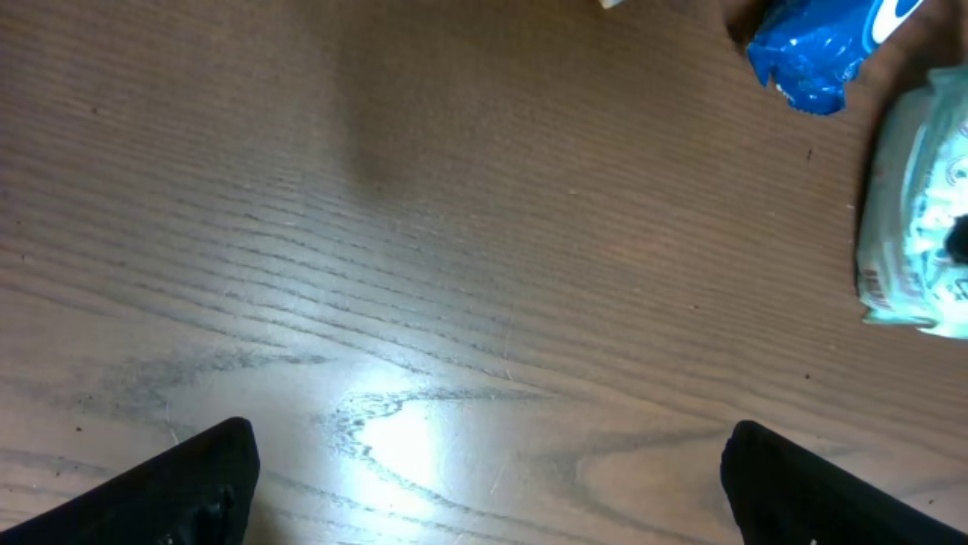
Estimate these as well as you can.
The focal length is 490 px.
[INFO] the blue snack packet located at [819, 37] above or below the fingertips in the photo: above
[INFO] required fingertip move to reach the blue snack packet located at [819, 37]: right 12 centimeters; up 7 centimeters; forward 13 centimeters
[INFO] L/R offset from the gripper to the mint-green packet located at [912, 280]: right 20 centimeters
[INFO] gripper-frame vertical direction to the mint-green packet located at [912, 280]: down
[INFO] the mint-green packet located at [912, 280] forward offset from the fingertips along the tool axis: 14 centimeters
